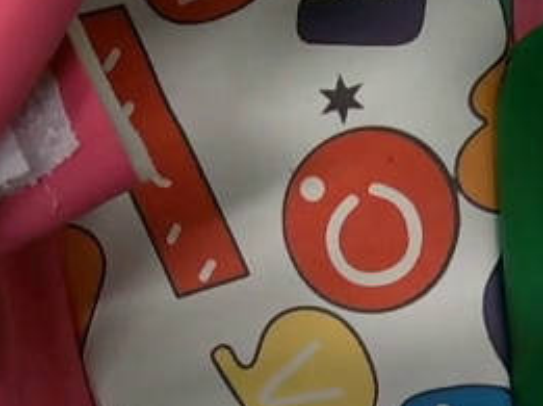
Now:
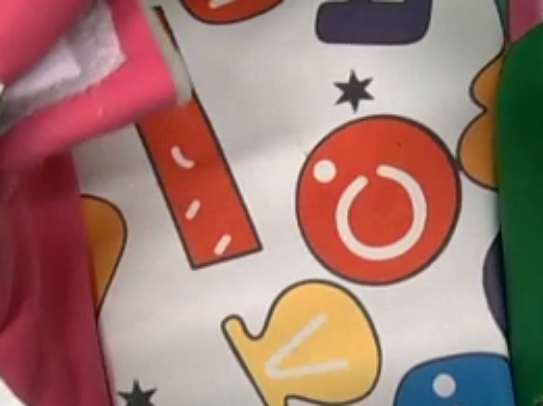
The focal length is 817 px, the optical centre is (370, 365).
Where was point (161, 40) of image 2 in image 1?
moved
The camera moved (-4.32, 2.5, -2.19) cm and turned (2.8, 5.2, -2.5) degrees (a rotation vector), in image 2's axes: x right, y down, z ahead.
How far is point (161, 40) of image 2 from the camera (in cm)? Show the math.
In image 1: it moved, so can't triangulate
Depth by eye ≈ 8.9 cm
